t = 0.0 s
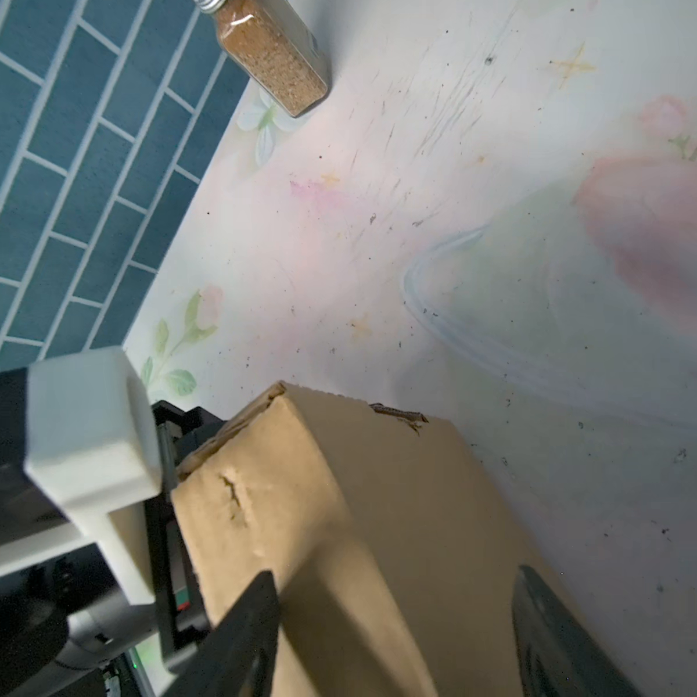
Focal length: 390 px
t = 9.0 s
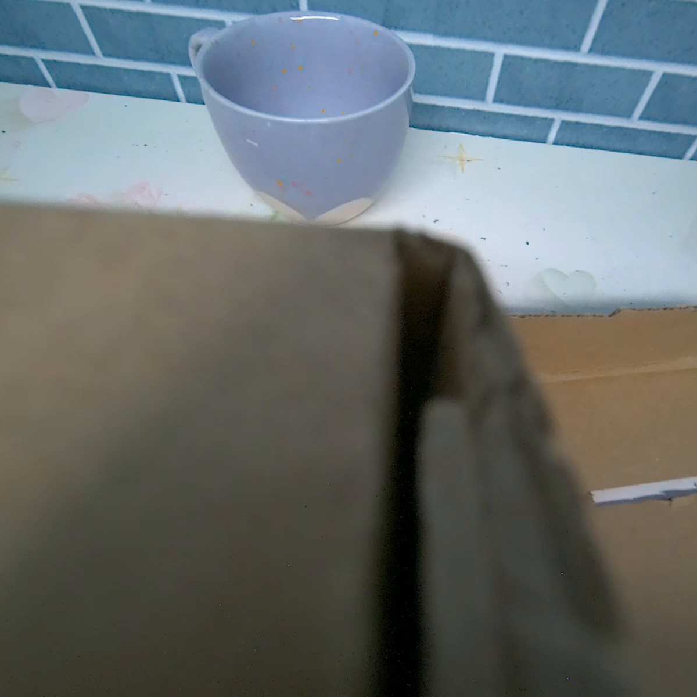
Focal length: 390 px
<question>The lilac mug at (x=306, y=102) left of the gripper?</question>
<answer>Yep</answer>
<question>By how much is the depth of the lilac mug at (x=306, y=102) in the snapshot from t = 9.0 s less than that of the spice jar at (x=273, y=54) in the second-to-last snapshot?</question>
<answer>5.1 centimeters</answer>
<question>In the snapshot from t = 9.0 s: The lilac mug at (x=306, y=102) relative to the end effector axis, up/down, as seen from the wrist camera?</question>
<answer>11.7 centimeters up</answer>
